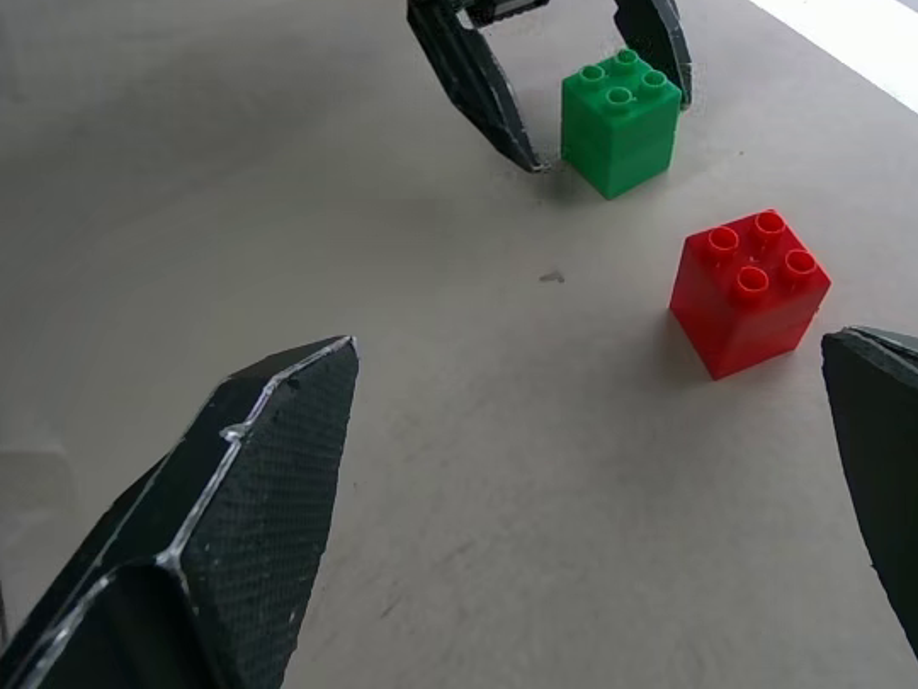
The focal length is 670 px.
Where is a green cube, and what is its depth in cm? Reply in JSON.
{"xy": [621, 106], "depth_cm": 21.7}
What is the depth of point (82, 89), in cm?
28.9
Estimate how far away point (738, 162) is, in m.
0.254
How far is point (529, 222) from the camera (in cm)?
24.0
